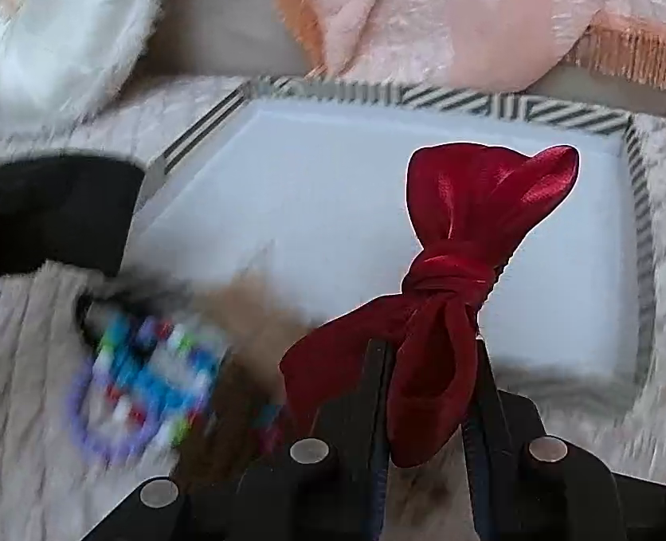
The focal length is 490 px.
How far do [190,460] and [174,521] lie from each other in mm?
139

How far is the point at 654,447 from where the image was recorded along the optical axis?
17.7cm

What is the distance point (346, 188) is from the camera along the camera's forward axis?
338mm

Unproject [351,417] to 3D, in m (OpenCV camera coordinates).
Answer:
(0.003, 0.027, 0.089)

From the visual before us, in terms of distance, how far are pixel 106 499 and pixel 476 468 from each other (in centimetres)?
20.2

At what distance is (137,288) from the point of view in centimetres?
27.9

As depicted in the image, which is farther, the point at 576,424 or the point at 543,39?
the point at 543,39

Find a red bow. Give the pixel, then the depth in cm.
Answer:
(460, 240), 12.3 cm

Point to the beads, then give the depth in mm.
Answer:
(149, 375), 240 mm

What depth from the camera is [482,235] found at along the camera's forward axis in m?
0.123

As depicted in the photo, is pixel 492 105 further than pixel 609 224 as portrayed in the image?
Yes

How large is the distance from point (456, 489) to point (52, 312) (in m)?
0.282

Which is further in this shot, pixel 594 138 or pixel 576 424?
pixel 594 138

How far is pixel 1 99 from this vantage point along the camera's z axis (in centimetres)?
49.7

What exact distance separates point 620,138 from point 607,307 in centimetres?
15.2

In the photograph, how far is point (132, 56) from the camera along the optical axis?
47.5cm

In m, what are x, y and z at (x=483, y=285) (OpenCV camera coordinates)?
(0.036, 0.004, 0.115)

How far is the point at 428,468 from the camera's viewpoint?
7.81 inches

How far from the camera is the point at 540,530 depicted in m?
0.062
